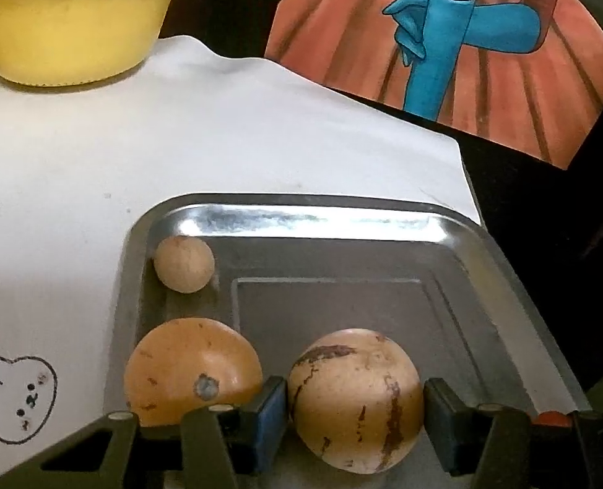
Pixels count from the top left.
Depth reading at pixel <395, 224>?
Answer:
around 0.265 meters
What's the distance between pixel <431, 13> and pixel <280, 43>?
Answer:
around 0.240 meters
How far does the camera sit from pixel <280, 43>?
Answer:
around 0.682 meters
Guess how far pixel <0, 116> is from the lens.
Answer:
around 0.291 meters
For pixel <475, 146> and pixel <203, 190>, how much farther from the camera is the first?
Answer:
around 0.484 meters
Compare the depth of pixel <431, 13> and pixel <449, 371>; which is closer to the camera?
Answer:
pixel <449, 371>
Report the point-to-point distance between pixel <449, 371> and pixel <0, 116>.
Answer:
around 0.356 meters
